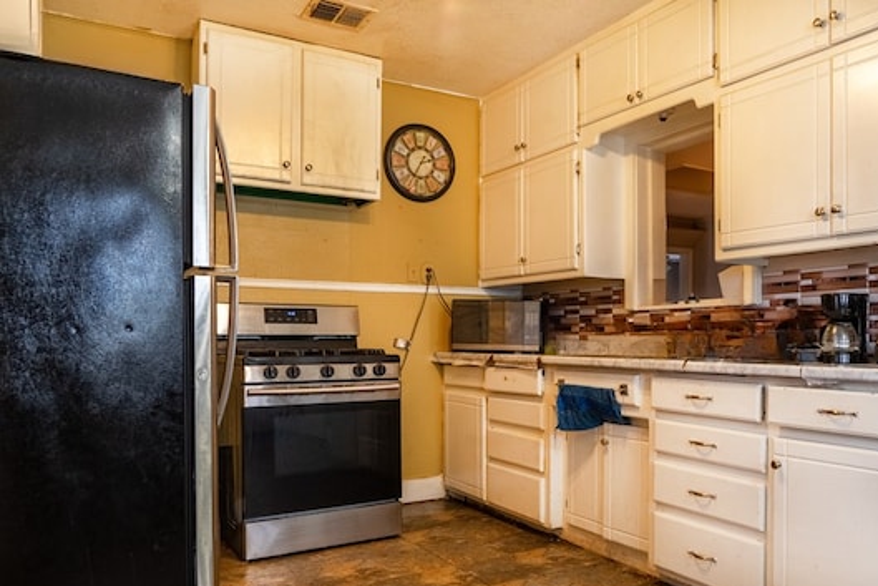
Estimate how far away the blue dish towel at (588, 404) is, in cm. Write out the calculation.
Edges: (556, 420), (629, 420)
Real span: about 32.4 cm
Span in pixels = 629 - 556 = 73 px
Focal length: about 690 px
Distance from the camera = focal length * real span / span in pixels = 690 * 32.4 / 73 = 306.2 cm
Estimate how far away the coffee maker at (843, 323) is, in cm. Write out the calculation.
Edges: (843, 292), (843, 363)
Real span: about 25.0 cm
Span in pixels = 363 - 292 = 71 px
Distance from the camera = focal length * real span / span in pixels = 690 * 25.0 / 71 = 243.0 cm
